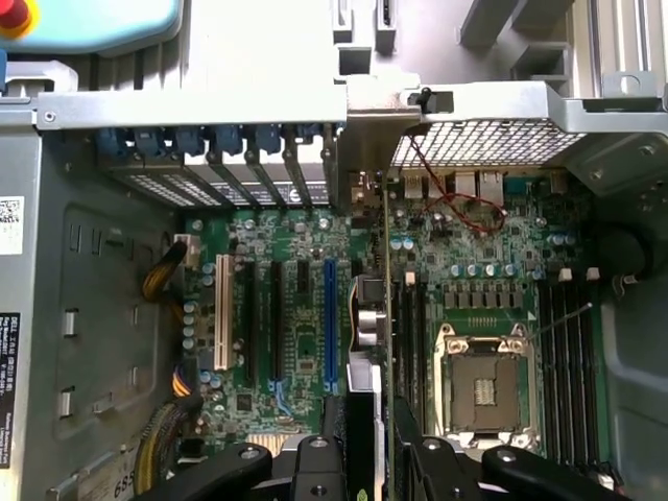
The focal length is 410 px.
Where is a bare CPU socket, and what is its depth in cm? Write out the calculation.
Location: (483, 380)
Opposite edges: (485, 355), (486, 432)
Size in the image = sqrt((486 - 485)^2 + (432 - 355)^2) = 77 px
True size: about 5.7 cm
Depth = focal length * true size / size in the image = 410 * 5.7 / 77 = 30.4 cm
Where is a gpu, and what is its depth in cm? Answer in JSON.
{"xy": [361, 412], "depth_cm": 11.3}
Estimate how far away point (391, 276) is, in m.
0.305
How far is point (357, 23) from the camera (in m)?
0.354
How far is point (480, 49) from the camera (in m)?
0.351
